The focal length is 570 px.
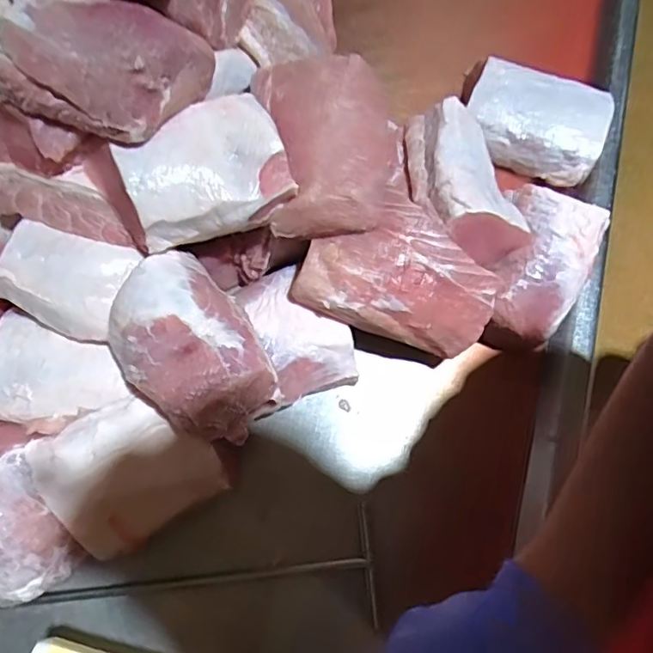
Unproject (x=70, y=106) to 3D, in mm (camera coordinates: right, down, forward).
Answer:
(-216, -186, 478)

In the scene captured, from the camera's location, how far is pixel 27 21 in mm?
464

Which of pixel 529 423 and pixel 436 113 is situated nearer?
pixel 436 113

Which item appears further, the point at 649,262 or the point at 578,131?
the point at 649,262

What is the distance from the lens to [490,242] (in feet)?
1.838

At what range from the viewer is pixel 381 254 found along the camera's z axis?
0.523 metres

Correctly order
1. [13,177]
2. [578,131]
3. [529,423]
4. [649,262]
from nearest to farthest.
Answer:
[13,177]
[578,131]
[529,423]
[649,262]

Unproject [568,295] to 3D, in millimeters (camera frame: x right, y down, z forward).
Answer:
(241, -30, 564)

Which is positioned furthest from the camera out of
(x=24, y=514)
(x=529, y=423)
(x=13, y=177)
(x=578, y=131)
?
(x=529, y=423)

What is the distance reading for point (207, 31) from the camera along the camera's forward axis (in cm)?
52.7

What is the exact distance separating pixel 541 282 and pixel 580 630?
0.345 meters

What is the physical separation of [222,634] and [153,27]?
537 mm

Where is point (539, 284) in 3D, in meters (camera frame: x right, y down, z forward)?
(0.208, -0.041, 0.556)

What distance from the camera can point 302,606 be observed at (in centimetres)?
52.9

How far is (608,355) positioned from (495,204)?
103.7cm

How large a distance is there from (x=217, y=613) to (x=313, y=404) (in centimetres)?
21.3

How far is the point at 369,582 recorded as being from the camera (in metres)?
0.526

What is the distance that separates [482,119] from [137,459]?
0.503m

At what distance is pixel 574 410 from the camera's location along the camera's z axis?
0.672 m

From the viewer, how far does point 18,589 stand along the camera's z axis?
0.487 metres

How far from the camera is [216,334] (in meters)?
0.491

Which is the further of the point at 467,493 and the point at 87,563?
the point at 467,493

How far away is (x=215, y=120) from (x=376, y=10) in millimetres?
375
